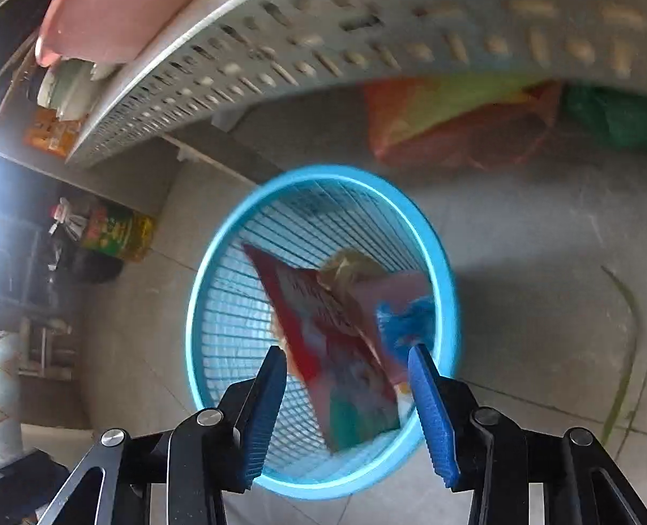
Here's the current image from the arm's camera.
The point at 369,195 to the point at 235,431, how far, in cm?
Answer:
19.0 cm.
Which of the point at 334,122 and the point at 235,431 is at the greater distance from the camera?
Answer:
The point at 334,122.
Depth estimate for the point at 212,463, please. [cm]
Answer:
6.4 cm.
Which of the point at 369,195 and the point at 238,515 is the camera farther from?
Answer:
The point at 238,515.
